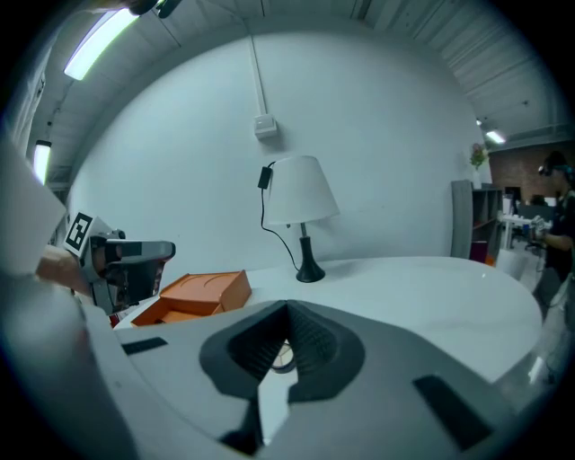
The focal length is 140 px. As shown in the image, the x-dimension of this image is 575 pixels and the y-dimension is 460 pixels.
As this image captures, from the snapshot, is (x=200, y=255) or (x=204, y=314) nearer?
(x=204, y=314)

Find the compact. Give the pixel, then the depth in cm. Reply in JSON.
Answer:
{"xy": [283, 358], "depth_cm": 16.6}

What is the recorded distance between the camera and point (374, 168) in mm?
497

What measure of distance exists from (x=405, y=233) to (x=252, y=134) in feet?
2.701

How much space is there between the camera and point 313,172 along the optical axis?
0.324m

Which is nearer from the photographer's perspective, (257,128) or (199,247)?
(257,128)

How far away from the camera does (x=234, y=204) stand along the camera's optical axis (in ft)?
1.748

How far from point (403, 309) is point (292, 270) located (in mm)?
377

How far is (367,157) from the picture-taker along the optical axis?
0.491 meters

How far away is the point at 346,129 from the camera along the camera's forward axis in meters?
0.474

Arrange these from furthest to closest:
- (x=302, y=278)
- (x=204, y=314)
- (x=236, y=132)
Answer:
(x=236, y=132) → (x=302, y=278) → (x=204, y=314)

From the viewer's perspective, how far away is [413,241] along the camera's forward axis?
1.774ft

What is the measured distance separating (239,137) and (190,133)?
0.902 ft

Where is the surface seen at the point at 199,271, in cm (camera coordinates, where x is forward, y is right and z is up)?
(58.6, -43.8, -19.6)

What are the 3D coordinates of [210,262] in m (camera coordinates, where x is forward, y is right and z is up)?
(0.577, -0.365, -0.144)

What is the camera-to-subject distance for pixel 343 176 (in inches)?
19.99

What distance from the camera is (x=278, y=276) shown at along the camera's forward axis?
19.06 inches

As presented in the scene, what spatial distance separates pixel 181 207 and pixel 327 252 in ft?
2.303
